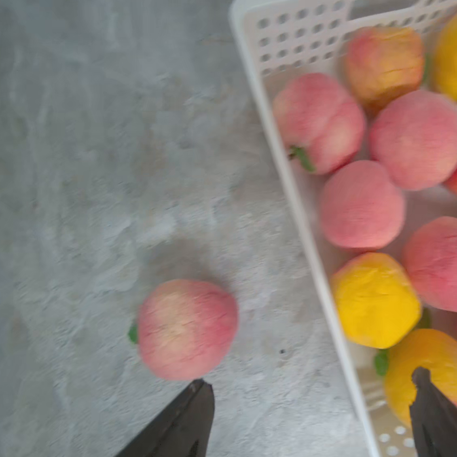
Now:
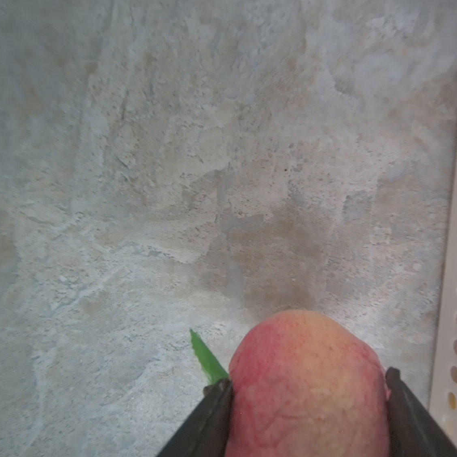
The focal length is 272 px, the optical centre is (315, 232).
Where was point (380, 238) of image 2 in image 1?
[245, 221]
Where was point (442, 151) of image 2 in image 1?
[264, 152]
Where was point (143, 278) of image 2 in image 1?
[104, 310]
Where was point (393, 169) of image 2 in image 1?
[236, 177]
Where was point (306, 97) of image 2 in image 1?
[164, 161]
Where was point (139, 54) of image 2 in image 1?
[58, 184]
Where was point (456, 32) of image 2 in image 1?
[243, 81]
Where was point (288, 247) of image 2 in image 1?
[187, 253]
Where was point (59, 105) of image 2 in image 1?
[23, 232]
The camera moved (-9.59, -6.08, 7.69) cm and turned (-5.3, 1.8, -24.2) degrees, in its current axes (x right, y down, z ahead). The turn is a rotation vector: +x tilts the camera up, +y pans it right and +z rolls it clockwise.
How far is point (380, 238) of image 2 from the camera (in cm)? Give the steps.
Same point in image 1: (245, 221)
Lens distortion: small
With the camera's turn undone = (245, 221) rotated by (5.3, -1.8, 24.2) degrees = (251, 166)
Parallax in x = 251 − 380 = -129 px
Pixels from centre = 251 − 315 = -64 px
Depth = (focal length × move right − pixels from centre × move ahead) ÷ parallax = (272 × (-9.59) − (-64) × 7.69) ÷ (-129) = (-2608.48 − (-492.16)) ÷ (-129) = -2116.32 ÷ (-129) = 16.4 cm
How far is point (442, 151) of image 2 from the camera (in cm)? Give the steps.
Same point in image 1: (264, 152)
Lens distortion: small, but non-square pixels can throw off triangulation
Depth by eye ≈ 16.7 cm
